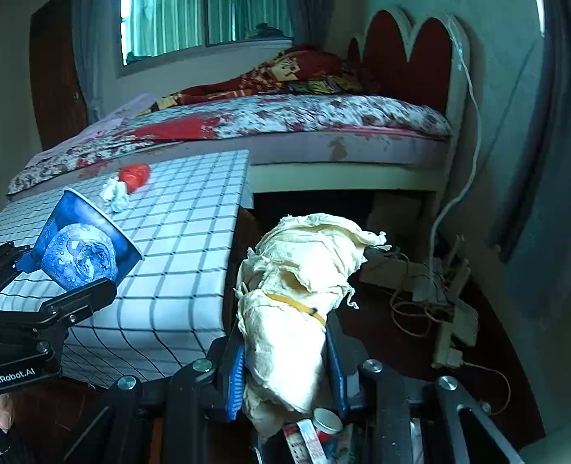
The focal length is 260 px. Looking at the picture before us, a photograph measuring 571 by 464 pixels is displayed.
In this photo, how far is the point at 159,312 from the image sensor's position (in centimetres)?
23.0

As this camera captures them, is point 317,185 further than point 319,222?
Yes

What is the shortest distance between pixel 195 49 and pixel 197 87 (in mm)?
528

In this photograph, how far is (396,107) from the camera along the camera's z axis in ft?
2.317

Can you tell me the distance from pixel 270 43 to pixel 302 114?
1.563 metres

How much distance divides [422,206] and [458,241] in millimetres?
203

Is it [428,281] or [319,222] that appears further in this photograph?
[428,281]

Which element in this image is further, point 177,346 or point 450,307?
point 450,307

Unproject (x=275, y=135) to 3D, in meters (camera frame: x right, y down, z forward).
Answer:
(-0.029, -0.278, 0.697)

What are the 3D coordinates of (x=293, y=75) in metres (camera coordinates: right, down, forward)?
(0.045, -0.896, 1.258)

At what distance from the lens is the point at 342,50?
165.4cm

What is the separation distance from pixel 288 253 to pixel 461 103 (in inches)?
36.83

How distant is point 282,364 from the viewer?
83 mm

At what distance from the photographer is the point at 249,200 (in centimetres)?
75.1

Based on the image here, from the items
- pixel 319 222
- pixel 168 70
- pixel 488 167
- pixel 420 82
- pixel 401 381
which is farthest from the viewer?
pixel 168 70

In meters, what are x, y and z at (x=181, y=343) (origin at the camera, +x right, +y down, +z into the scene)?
(-0.111, 0.116, 0.237)

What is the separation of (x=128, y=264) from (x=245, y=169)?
16.56 inches

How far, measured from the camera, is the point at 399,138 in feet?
2.368

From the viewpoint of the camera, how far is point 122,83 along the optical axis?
1.650 m

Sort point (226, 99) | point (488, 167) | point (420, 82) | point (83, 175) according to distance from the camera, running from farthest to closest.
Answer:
point (226, 99)
point (420, 82)
point (83, 175)
point (488, 167)

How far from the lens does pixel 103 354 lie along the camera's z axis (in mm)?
250

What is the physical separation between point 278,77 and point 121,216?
4.212 ft

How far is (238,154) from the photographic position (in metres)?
0.615
